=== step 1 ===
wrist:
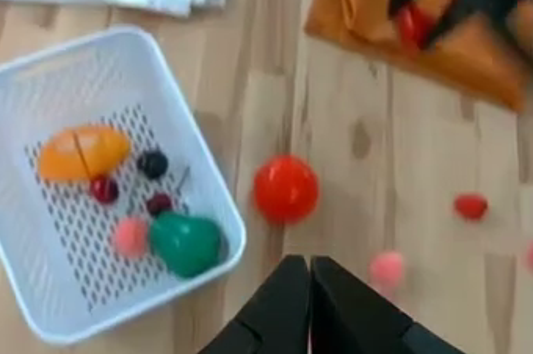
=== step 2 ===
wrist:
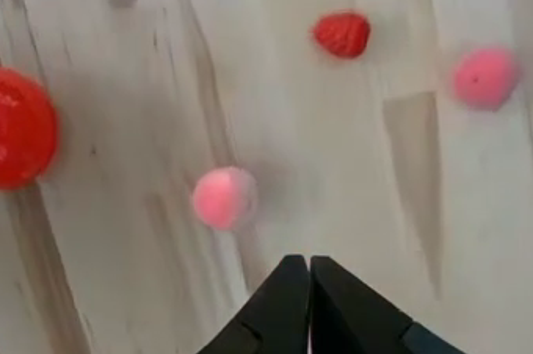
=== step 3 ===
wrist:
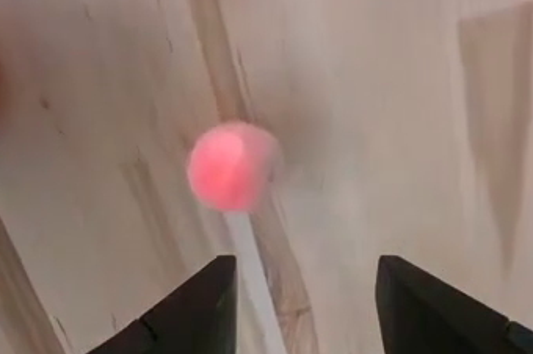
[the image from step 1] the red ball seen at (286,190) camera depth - 40.6 centimetres.
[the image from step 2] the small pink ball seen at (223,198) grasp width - 3.1 centimetres.
